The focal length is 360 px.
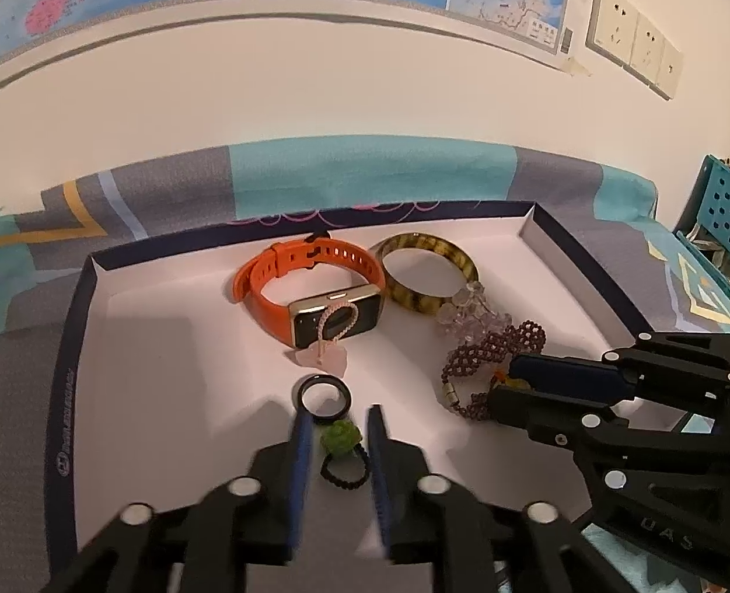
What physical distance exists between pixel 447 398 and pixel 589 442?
6.7 centimetres

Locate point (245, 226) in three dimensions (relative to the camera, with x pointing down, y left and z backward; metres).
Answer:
(-0.038, 0.063, -0.181)

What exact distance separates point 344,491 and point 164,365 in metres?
0.10

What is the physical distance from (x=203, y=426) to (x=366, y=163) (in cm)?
21.2

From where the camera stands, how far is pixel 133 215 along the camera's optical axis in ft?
0.68

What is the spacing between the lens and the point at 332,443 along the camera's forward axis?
124 mm

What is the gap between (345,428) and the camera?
0.419 feet

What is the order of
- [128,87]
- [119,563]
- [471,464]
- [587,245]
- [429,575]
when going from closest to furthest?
[119,563] → [429,575] → [471,464] → [128,87] → [587,245]

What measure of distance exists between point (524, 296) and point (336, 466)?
0.512ft

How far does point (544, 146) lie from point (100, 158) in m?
0.41

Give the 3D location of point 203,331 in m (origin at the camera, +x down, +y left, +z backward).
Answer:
(0.016, 0.077, -0.159)

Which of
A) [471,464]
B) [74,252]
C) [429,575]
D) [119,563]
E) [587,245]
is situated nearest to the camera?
[119,563]

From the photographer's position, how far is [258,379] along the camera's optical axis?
0.480 feet

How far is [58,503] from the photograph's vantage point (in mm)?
69

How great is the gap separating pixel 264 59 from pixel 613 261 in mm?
326

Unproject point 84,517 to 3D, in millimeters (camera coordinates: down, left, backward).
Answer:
(75, 97, -77)

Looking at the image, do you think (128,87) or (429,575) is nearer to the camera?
(429,575)

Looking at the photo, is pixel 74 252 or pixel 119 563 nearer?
pixel 119 563

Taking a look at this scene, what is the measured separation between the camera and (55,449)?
81 mm

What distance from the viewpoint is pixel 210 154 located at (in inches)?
8.49

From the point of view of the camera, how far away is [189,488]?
10.7cm

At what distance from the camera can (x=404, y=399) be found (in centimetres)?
15.0

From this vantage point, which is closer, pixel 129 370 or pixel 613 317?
pixel 129 370
